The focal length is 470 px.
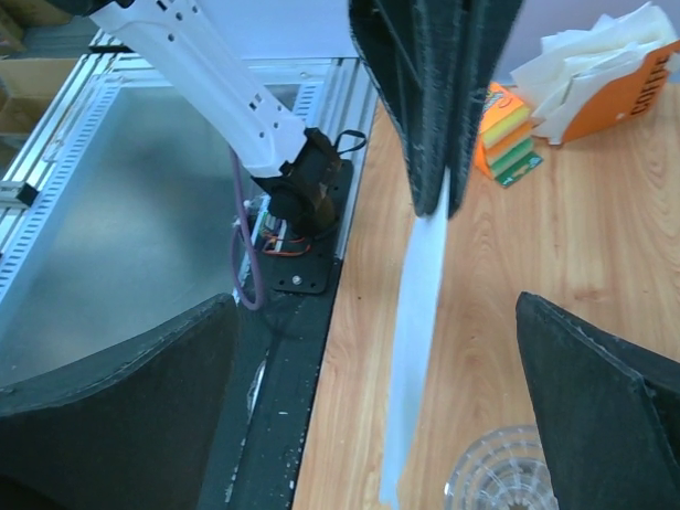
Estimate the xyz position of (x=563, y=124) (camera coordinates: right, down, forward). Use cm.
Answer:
(27.6, -16.2, 56.1)

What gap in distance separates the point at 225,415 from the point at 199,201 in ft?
2.045

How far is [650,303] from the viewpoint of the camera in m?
0.475

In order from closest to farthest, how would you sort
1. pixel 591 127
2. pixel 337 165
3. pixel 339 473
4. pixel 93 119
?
pixel 339 473, pixel 337 165, pixel 591 127, pixel 93 119

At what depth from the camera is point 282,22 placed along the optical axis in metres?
0.728

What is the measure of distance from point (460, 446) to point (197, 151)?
0.555 m

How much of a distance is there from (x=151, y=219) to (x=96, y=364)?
648mm

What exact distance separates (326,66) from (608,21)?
0.417 m

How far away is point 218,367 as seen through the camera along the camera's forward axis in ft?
0.309

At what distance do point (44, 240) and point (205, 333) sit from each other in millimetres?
725

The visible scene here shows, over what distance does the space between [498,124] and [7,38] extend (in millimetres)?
2930

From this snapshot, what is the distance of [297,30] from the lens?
0.732 meters

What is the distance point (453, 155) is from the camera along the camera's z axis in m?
0.135

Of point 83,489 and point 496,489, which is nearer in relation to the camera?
point 83,489

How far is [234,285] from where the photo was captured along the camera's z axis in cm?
60.5

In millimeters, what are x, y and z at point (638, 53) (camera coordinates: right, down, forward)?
(326, -221, 487)

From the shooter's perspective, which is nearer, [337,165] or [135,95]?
[337,165]

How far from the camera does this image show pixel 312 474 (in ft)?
1.577

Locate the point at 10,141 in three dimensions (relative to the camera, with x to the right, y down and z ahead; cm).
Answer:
(-73.1, -25.3, 110.8)

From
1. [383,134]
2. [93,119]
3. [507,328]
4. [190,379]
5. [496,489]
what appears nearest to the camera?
[190,379]

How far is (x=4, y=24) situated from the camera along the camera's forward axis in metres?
2.540

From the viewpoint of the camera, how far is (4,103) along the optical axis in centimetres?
123.4

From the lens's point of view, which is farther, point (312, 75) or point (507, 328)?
point (312, 75)
